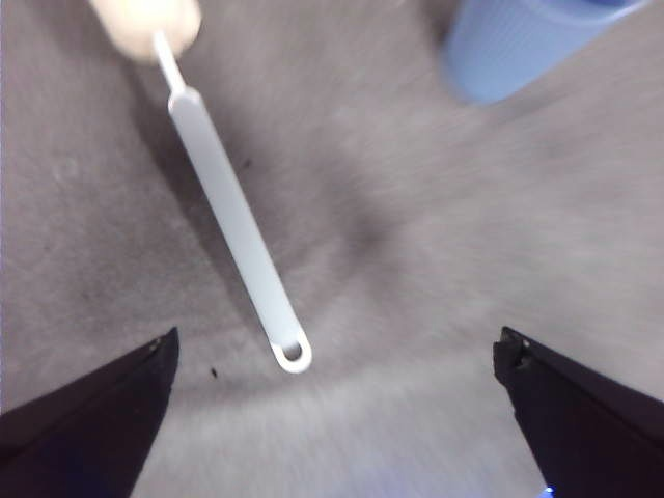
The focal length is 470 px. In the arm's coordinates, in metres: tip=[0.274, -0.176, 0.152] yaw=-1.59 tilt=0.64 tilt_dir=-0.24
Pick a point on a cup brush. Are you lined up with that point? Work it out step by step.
Cup brush: pixel (234, 222)
Spot straight below the gripper: (301, 361)
Gap right in the image ≈ -0.039 m
Gap up in the image ≈ 0.074 m
Image right, in the arm's axes = (cos(yaw), sin(yaw)) = (cos(-1.59), sin(-1.59)) = (-0.019, -1.000)
Image up, in the arm's axes = (-sin(yaw), cos(yaw)) = (1.000, -0.019)
Move = gap right × image right + gap up × image up = -0.039 × (-0.019, -1.000) + 0.074 × (1.000, -0.019) = (0.075, 0.038) m
Target = tip + move = (0.274, -0.176) + (0.075, 0.038) = (0.349, -0.138) m
Distance to move = √(0.075² + 0.038²) = 0.084 m
Lined up (within 0.02 m)? 0.084 ≥ 0.02, so no
